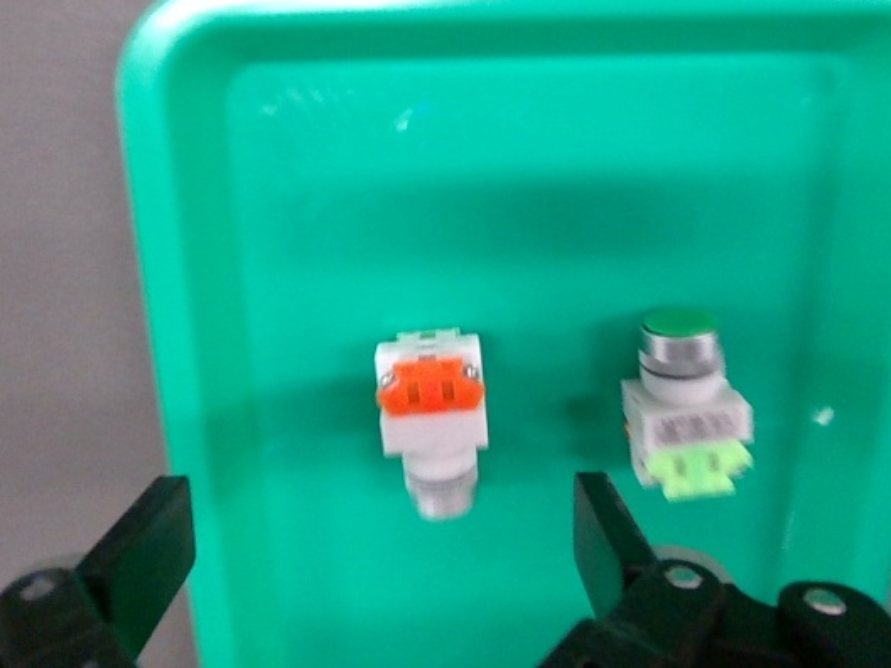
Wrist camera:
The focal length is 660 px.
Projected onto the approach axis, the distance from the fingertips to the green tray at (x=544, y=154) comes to 73 mm.
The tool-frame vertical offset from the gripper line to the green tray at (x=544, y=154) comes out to 97 mm up.
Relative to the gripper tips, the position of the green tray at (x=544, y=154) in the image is higher.
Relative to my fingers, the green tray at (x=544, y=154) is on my right.
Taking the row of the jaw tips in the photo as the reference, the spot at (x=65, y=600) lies below it.
